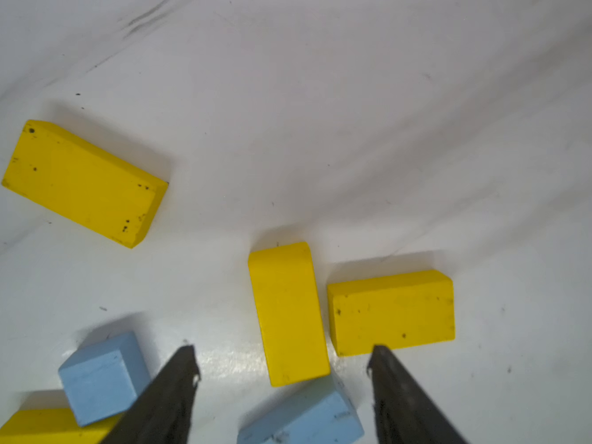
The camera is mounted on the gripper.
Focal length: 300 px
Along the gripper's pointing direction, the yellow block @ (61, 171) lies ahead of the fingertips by 5.6cm.
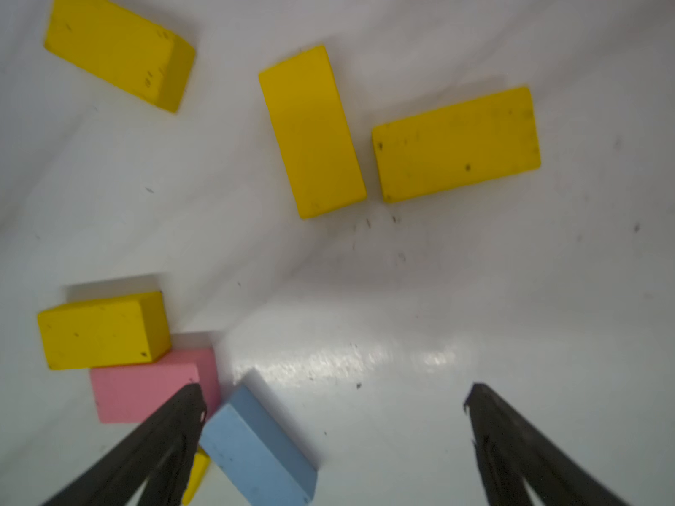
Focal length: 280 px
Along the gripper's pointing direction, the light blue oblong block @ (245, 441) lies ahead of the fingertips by 2.2cm.
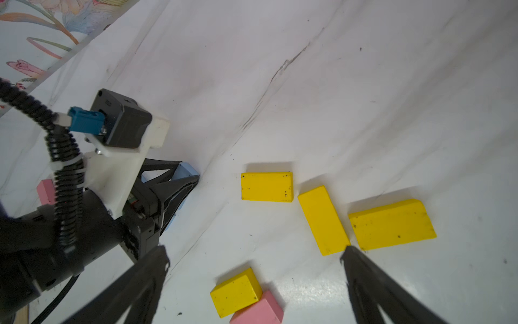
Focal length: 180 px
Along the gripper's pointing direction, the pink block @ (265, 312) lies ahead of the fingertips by 4.6cm.
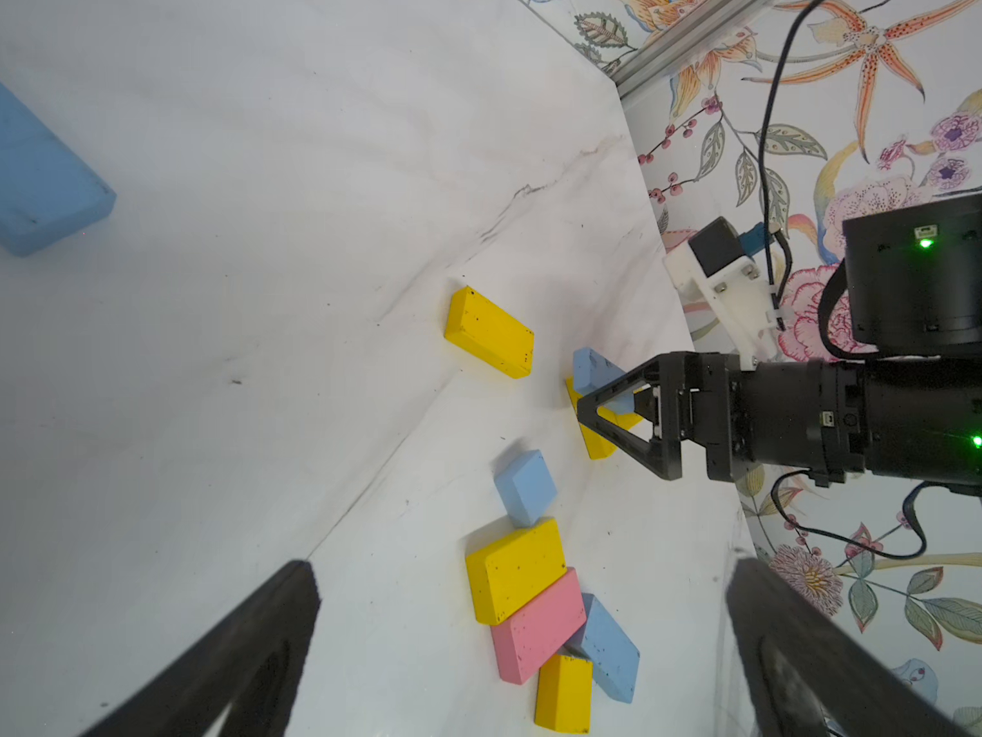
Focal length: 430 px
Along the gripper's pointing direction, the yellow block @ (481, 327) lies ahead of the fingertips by 16.8cm.
